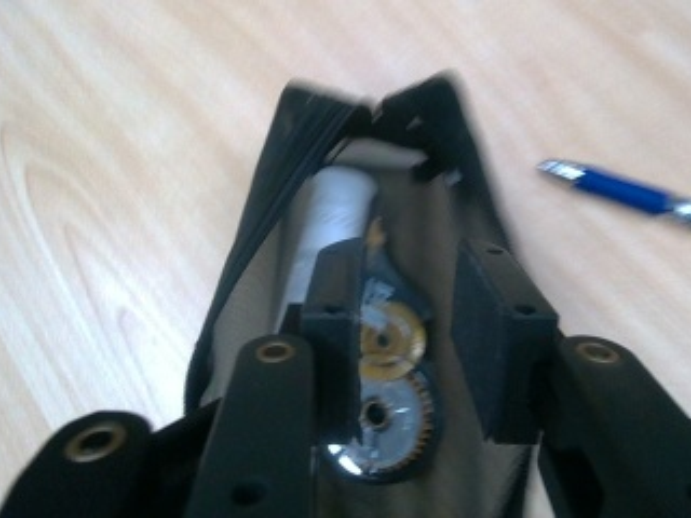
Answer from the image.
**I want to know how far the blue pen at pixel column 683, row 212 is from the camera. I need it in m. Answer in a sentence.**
Seen from the camera, the blue pen at pixel column 683, row 212 lies at a depth of 0.195 meters.

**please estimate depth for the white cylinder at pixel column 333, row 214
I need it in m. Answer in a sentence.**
Seen from the camera, the white cylinder at pixel column 333, row 214 lies at a depth of 0.180 meters.

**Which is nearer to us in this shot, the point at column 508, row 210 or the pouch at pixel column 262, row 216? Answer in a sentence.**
In the depth comparison of the point at column 508, row 210 and the pouch at pixel column 262, row 216, the closer one is the pouch at pixel column 262, row 216.

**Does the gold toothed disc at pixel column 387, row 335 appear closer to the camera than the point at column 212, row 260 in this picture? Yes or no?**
Yes

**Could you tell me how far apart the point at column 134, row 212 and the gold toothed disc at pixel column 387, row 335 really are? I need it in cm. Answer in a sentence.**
Going straight from the point at column 134, row 212 to the gold toothed disc at pixel column 387, row 335 covers 12.9 centimeters.

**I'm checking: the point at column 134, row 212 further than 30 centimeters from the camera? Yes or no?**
No

